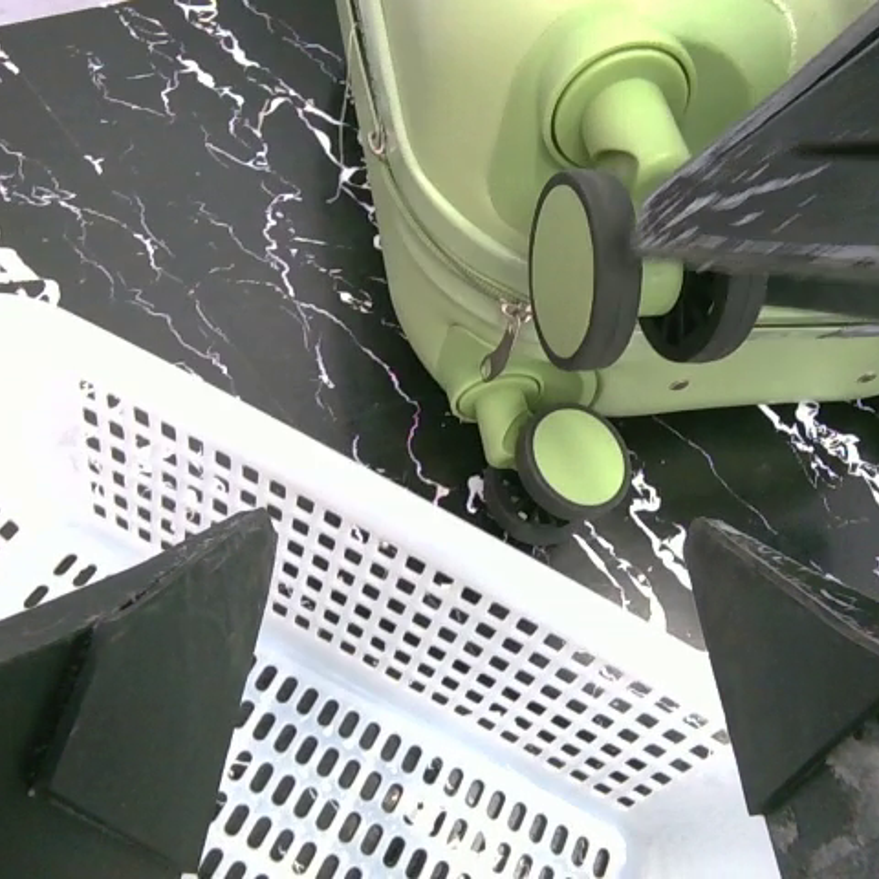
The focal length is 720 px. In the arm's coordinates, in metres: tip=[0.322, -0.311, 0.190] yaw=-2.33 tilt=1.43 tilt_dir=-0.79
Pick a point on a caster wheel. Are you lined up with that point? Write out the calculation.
Caster wheel: pixel (583, 260)
Going straight down, the gripper lands at: (394, 708)
Gap right in the image ≈ 0.022 m
Gap up in the image ≈ 0.074 m
Image right, in the arm's axes = (cos(yaw), sin(yaw)) = (cos(-2.33), sin(-2.33)) = (-0.688, -0.725)
Image up, in the arm's axes = (-sin(yaw), cos(yaw)) = (0.725, -0.688)
Move = gap right × image right + gap up × image up = 0.022 × (-0.688, -0.725) + 0.074 × (0.725, -0.688) = (0.039, -0.067) m
Goal = tip + move = (0.322, -0.311) + (0.039, -0.067) = (0.361, -0.378) m
Distance to move = √(0.039² + (-0.067)²) = 0.078 m
Lined up (within 0.02 m)? 0.078 ≥ 0.02, so no
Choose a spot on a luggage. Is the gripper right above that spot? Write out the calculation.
Luggage: pixel (570, 154)
Going straight down, the gripper lands at: (394, 708)
Gap right in the image ≈ 0.022 m
Gap up in the image ≈ 0.121 m
Image right, in the arm's axes = (cos(yaw), sin(yaw)) = (cos(-2.33), sin(-2.33)) = (-0.688, -0.725)
Image up, in the arm's axes = (-sin(yaw), cos(yaw)) = (0.725, -0.688)
Move = gap right × image right + gap up × image up = 0.022 × (-0.688, -0.725) + 0.121 × (0.725, -0.688) = (0.073, -0.099) m
Goal = tip + move = (0.322, -0.311) + (0.073, -0.099) = (0.395, -0.410) m
Distance to move = √(0.073² + (-0.099)²) = 0.123 m
Lined up (within 0.02 m)? 0.123 ≥ 0.02, so no
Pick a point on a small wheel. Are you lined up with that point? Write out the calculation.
Small wheel: pixel (570, 453)
Going straight down, the gripper lands at: (394, 708)
Gap right in the image ≈ 0.065 m
Gap up in the image ≈ 0.103 m
Image right, in the arm's axes = (cos(yaw), sin(yaw)) = (cos(-2.33), sin(-2.33)) = (-0.688, -0.725)
Image up, in the arm's axes = (-sin(yaw), cos(yaw)) = (0.725, -0.688)
Move = gap right × image right + gap up × image up = 0.065 × (-0.688, -0.725) + 0.103 × (0.725, -0.688) = (0.030, -0.118) m
Goal = tip + move = (0.322, -0.311) + (0.030, -0.118) = (0.352, -0.429) m
Distance to move = √(0.030² + (-0.118)²) = 0.122 m
Lined up (within 0.02 m)? 0.122 ≥ 0.02, so no
